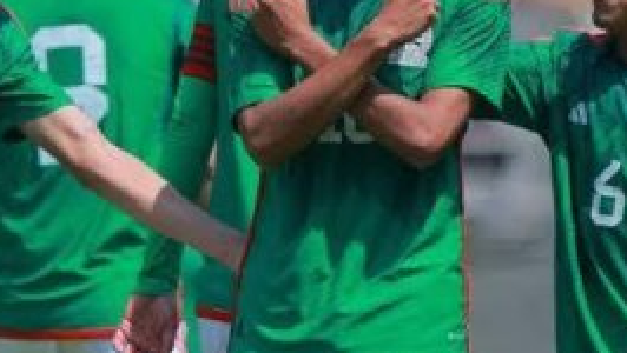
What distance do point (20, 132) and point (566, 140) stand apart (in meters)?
1.53

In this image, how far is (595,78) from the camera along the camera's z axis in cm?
1561

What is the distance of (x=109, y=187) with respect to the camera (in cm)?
1606

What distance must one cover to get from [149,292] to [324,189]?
136 centimetres

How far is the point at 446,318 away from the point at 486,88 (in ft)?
1.77

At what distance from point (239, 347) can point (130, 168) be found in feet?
3.92

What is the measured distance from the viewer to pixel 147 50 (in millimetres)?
19696

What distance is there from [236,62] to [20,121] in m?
1.25

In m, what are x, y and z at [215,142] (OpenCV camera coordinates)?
(-0.25, -0.09, 16.78)

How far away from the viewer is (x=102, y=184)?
1609 cm

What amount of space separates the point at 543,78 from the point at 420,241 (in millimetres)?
1082

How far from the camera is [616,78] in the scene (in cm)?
1557

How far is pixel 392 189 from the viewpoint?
14.7m

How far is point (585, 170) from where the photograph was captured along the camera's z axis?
15514mm

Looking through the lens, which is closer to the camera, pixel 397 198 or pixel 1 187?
pixel 397 198

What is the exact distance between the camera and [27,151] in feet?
64.0

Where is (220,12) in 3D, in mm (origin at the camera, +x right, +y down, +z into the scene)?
(-224, -394, 15770)

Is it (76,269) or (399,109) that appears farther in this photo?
(76,269)

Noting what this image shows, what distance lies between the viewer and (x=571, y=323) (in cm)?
1550

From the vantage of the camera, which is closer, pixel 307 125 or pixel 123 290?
pixel 307 125

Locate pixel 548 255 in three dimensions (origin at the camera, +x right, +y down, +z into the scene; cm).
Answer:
(221, 74, 6180)
